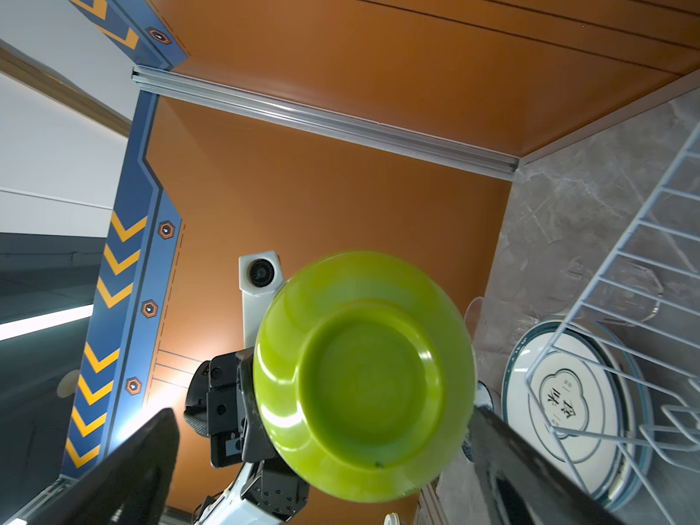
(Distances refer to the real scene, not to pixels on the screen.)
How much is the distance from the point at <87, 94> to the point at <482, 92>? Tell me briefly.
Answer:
It comes to 213.5 cm.
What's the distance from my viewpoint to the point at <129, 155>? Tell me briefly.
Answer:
It's roughly 70.4 cm from the lens.
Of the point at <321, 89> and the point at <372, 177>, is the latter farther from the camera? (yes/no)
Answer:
yes
